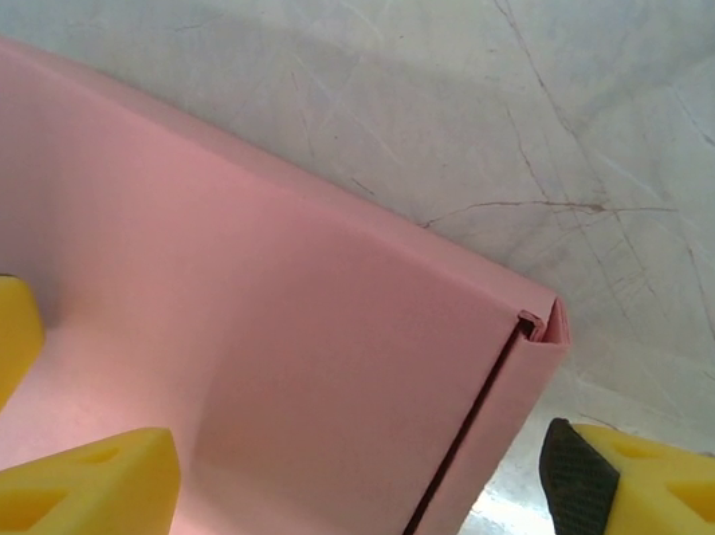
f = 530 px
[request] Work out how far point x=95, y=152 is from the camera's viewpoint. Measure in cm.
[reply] approx. 10.2 centimetres
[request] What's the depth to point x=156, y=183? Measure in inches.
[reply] approx. 3.8 inches
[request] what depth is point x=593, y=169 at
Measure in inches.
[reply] approx. 4.2 inches
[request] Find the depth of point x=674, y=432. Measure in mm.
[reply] approx. 107 millimetres
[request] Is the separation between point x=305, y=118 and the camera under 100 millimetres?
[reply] nope
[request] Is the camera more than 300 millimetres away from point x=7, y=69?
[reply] nope
